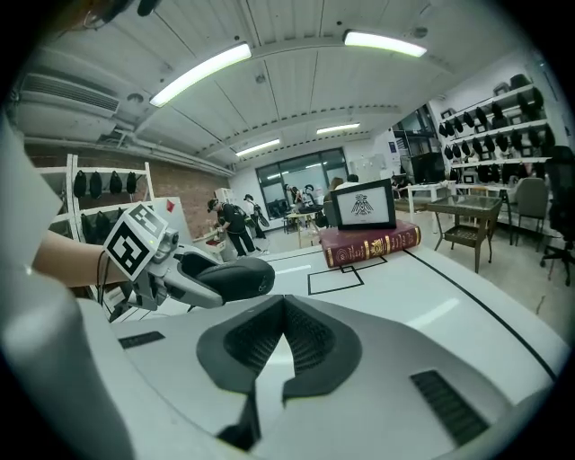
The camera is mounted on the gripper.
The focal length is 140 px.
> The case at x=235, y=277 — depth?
182 mm
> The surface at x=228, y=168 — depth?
4332 mm
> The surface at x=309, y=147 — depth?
4269 mm
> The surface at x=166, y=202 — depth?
1535 mm
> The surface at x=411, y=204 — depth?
1909 mm
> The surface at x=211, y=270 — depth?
193 mm
